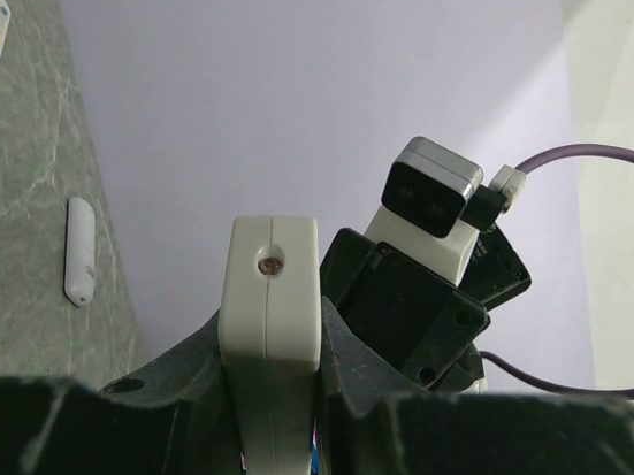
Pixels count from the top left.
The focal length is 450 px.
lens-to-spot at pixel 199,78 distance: 76 cm
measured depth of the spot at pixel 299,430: 11 cm
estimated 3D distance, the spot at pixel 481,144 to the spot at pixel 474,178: 67 cm
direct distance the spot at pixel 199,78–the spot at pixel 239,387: 75 cm
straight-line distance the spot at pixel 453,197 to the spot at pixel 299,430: 15 cm
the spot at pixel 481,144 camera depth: 84 cm
